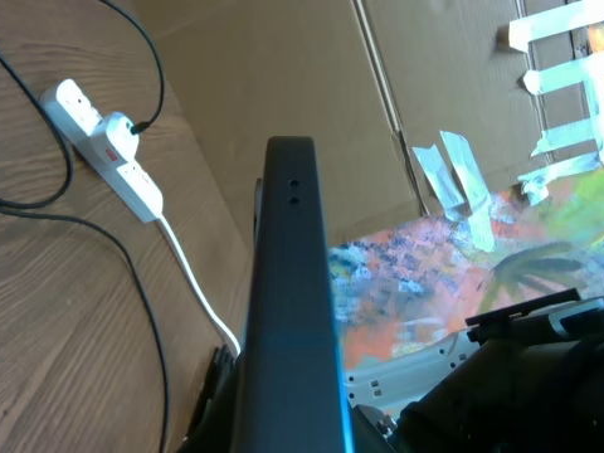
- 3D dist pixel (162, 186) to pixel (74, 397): 39.4cm
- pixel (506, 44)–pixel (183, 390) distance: 91.6cm
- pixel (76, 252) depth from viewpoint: 41.7cm
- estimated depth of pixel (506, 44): 88.2cm
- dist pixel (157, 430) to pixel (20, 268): 23.2cm
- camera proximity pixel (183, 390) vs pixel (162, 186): pixel (183, 390)
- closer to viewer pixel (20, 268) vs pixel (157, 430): pixel (20, 268)
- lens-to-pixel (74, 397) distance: 35.0cm
